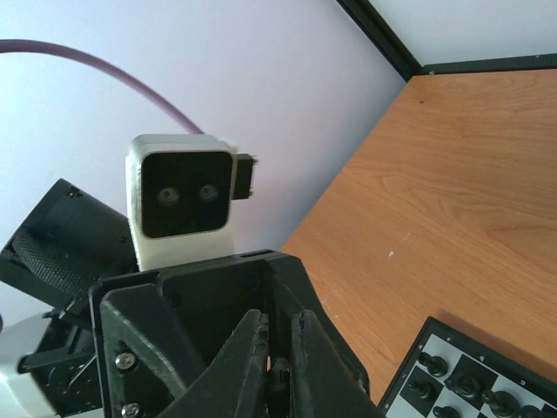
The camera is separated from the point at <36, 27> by 47.1 centimeters.
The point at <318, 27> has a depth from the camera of 58.9 centimeters.
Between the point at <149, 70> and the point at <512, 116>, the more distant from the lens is the point at <149, 70>.
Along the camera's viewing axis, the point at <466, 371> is 28.1 centimeters out.
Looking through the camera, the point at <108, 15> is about 49.2 centimeters away.
